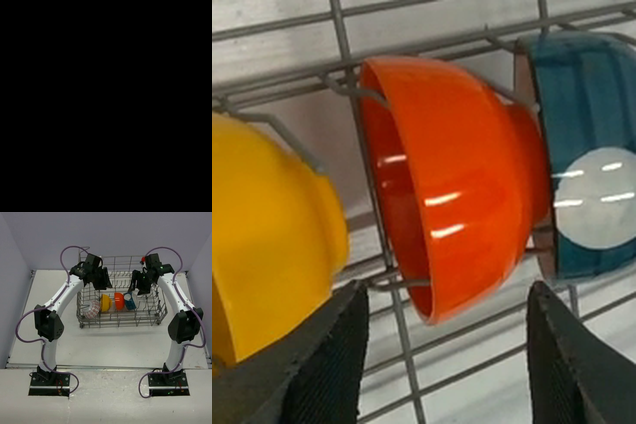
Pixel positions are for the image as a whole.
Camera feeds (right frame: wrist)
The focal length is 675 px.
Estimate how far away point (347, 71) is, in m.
0.297
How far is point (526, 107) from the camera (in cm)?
26.3
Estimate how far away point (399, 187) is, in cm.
30.9
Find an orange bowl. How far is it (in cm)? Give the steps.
Pixel: (451, 184)
Edges: (433, 60), (485, 294)
Apparent size = √((485 − 433)² + (294 − 60)²) = 240 px
Real size ≈ 9.0 cm
Depth = focal length × real size ÷ apparent size = 675 × 9.0 ÷ 240 = 25.3 cm
